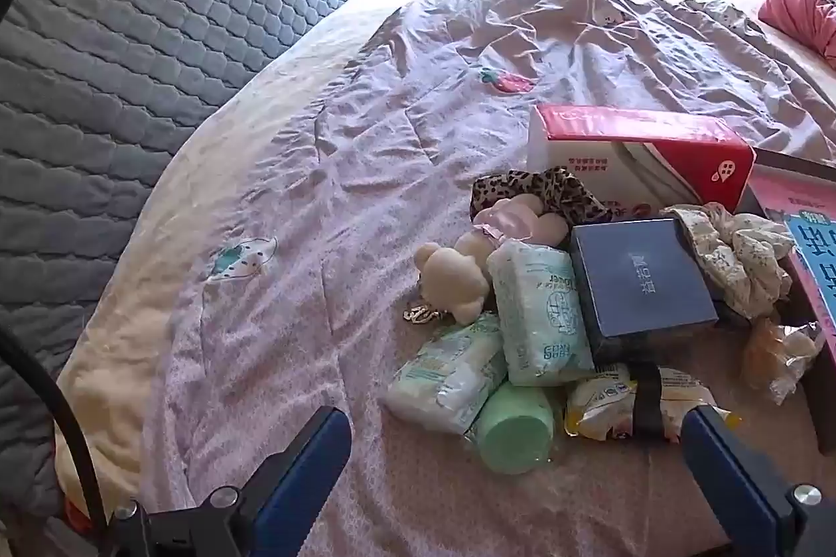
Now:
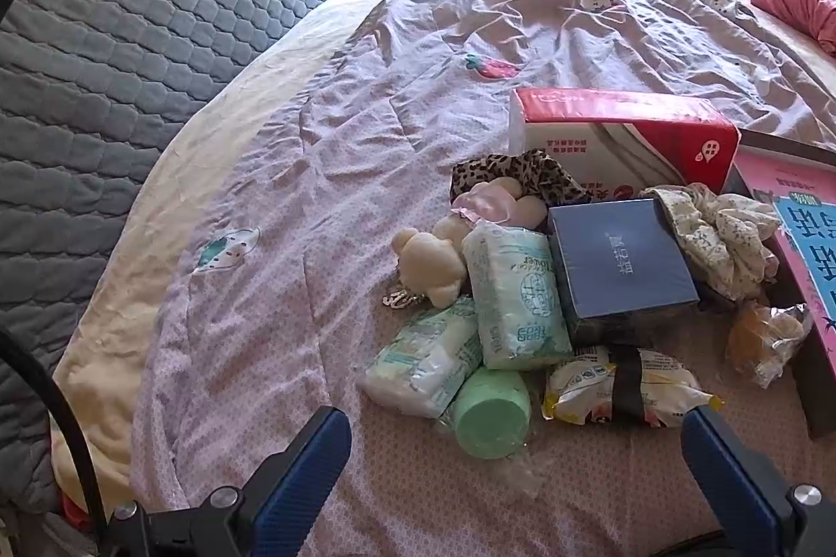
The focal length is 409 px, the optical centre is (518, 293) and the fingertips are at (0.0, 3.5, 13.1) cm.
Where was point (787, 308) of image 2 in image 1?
[800, 326]
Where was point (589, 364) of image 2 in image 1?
[611, 381]
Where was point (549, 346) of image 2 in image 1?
[573, 363]
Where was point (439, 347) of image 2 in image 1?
[465, 364]
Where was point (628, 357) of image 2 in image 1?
[648, 375]
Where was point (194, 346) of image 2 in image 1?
[208, 356]
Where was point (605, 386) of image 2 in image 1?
[627, 403]
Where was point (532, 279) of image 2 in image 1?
[557, 297]
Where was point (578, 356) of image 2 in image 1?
[599, 373]
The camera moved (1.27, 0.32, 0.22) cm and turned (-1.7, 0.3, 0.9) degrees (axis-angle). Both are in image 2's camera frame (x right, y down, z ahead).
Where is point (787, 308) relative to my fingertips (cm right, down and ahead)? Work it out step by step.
Match in image 1: (800, 326)
Lens distortion: too large to triangulate
Depth ≈ 23.2 cm
Right of the camera ≈ 18.1 cm
Down from the camera ≈ 1.0 cm
From the fingertips = (right, down, depth) - fingertips = (18.1, 1.0, 23.2) - (0.0, 3.5, 13.1) = (18.1, -2.5, 10.1) cm
Between the fingers? no
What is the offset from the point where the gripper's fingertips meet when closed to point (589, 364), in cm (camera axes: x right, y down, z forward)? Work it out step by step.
Match in image 1: (611, 381)
Lens distortion: too large to triangulate
Depth ≈ 22.6 cm
Right of the camera = (x - centre x) * depth / focal length = (589 - 518) * 22.6 / 409 = 3.9 cm
Down from the camera = (y - centre y) * depth / focal length = (364 - 293) * 22.6 / 409 = 3.9 cm
From the fingertips = (right, down, depth) - fingertips = (3.9, 3.9, 22.6) - (0.0, 3.5, 13.1) = (3.9, 0.4, 9.5) cm
Between the fingers? no
